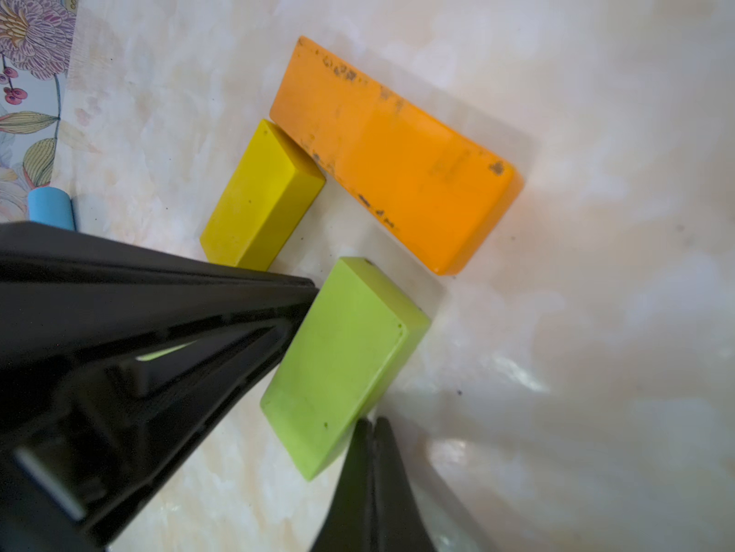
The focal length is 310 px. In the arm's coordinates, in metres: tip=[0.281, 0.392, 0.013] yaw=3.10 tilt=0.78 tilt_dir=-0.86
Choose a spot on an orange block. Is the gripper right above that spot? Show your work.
Orange block: pixel (438, 188)
Where the gripper would land: (386, 438)
Offset right in the picture ~ 0.024 m
Offset up in the picture ~ 0.067 m
Picture right, in the arm's axes = (cos(yaw), sin(yaw)) = (cos(3.10), sin(3.10)) = (-0.999, 0.042)
Picture up, in the arm's axes = (-sin(yaw), cos(yaw)) = (-0.042, -0.999)
Move = offset right * picture right + offset up * picture up = 0.024 * (-0.999, 0.042) + 0.067 * (-0.042, -0.999) = (-0.027, -0.066) m
New position = tip + move = (0.281, 0.392) + (-0.027, -0.066) = (0.254, 0.326) m
Distance to move = sqrt((-0.027)**2 + (-0.066)**2) = 0.071 m
Lined up (within 0.02 m)? 0.071 >= 0.02, so no
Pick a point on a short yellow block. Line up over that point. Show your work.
Short yellow block: pixel (275, 182)
Where the gripper would land: (386, 438)
Offset right in the picture ~ -0.036 m
Offset up in the picture ~ 0.079 m
Picture right, in the arm's axes = (cos(yaw), sin(yaw)) = (cos(3.10), sin(3.10)) = (-0.999, 0.042)
Picture up, in the arm's axes = (-sin(yaw), cos(yaw)) = (-0.042, -0.999)
Move = offset right * picture right + offset up * picture up = -0.036 * (-0.999, 0.042) + 0.079 * (-0.042, -0.999) = (0.033, -0.080) m
New position = tip + move = (0.281, 0.392) + (0.033, -0.080) = (0.314, 0.312) m
Distance to move = sqrt(0.033**2 + (-0.080)**2) = 0.087 m
Lined up before moving (within 0.02 m)? 0.087 >= 0.02, so no
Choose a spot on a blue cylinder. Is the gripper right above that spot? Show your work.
Blue cylinder: pixel (49, 202)
Where the gripper would land: (386, 438)
Offset right in the picture ~ -0.369 m
Offset up in the picture ~ 0.120 m
Picture right, in the arm's axes = (cos(yaw), sin(yaw)) = (cos(3.10), sin(3.10)) = (-0.999, 0.042)
Picture up, in the arm's axes = (-sin(yaw), cos(yaw)) = (-0.042, -0.999)
Move = offset right * picture right + offset up * picture up = -0.369 * (-0.999, 0.042) + 0.120 * (-0.042, -0.999) = (0.364, -0.135) m
New position = tip + move = (0.281, 0.392) + (0.364, -0.135) = (0.645, 0.257) m
Distance to move = sqrt(0.364**2 + (-0.135)**2) = 0.388 m
Lined up (within 0.02 m)? 0.388 >= 0.02, so no
